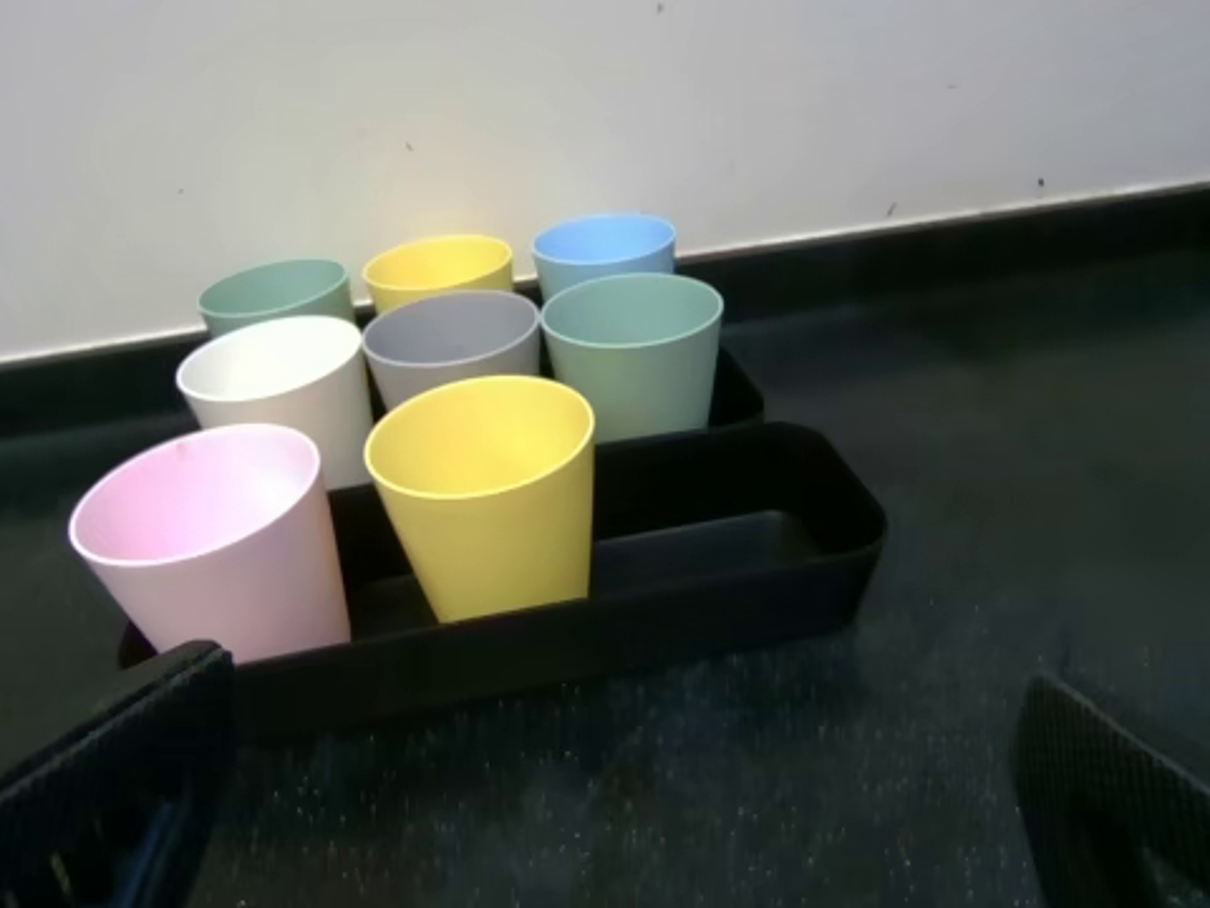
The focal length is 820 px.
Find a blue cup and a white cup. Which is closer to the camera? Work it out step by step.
Blue cup: at (631, 250), depth: about 43.6 cm
White cup: at (260, 364), depth: about 37.4 cm
Comparison: 37.4 < 43.6
Closer to the camera: white cup
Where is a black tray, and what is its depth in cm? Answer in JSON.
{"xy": [737, 513], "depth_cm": 36.7}
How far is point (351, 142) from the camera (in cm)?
46.6
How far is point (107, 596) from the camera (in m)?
0.367
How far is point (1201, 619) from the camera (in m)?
0.293
